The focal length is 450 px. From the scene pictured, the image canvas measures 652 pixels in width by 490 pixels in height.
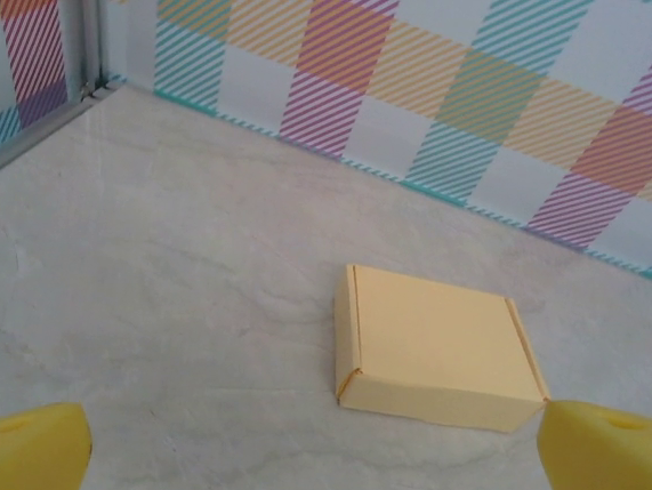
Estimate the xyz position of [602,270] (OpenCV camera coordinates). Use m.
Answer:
(0.341, 0.031, 0.562)

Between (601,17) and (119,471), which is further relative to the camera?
(601,17)

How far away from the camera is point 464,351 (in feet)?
1.11

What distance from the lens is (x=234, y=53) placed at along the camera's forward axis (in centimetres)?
53.3

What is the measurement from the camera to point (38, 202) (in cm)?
37.3

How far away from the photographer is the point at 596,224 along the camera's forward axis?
586 mm

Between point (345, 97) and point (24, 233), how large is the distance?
1.207 feet

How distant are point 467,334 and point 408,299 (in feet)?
0.17

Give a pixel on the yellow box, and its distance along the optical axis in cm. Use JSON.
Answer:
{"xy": [435, 346], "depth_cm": 33.3}

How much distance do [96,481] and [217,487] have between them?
0.07 m

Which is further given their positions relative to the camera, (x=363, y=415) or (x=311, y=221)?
(x=311, y=221)

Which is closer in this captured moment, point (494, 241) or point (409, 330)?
point (409, 330)

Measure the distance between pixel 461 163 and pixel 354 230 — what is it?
7.44 inches

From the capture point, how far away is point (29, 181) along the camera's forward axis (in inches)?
15.23

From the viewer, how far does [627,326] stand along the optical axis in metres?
0.49

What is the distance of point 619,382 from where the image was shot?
0.43 metres

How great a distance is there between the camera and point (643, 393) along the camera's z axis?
424 mm

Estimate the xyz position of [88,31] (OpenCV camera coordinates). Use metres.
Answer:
(-0.280, -0.252, 0.522)
